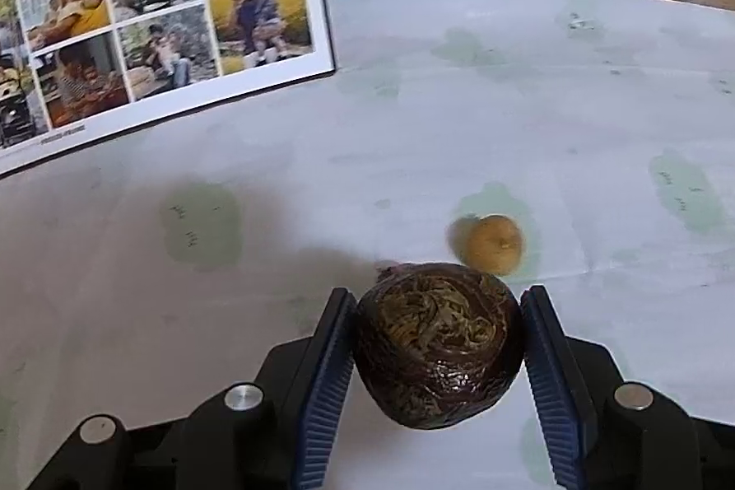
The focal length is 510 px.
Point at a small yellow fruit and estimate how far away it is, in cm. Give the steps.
Pixel: (495, 243)
Edges: (467, 237), (522, 251)
Size in pixels = √((522 - 467)² + (251 - 237)²) = 57 px
Real size ≈ 2.6 cm
Distance = focal length × real size / size in pixels = 510 × 2.6 / 57 = 23.3 cm
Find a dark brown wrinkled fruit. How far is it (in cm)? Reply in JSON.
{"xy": [436, 354], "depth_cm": 9.9}
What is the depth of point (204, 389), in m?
0.176
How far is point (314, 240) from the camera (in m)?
0.241
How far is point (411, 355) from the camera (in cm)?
9.9
